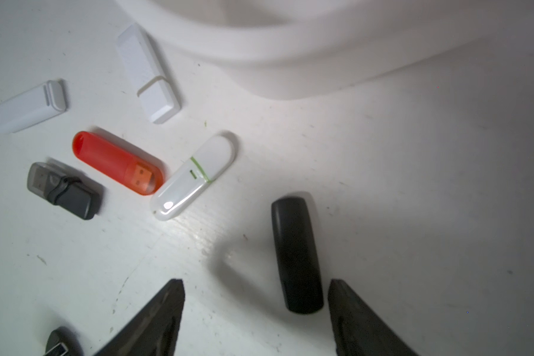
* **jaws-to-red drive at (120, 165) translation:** 7.4 cm to the left, then 4.3 cm up, then 4.1 cm forward
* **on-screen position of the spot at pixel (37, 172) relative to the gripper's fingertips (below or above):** above
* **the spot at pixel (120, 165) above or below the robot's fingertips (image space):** above
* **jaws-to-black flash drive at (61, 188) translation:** 11.7 cm to the left, then 2.7 cm up, then 4.4 cm forward
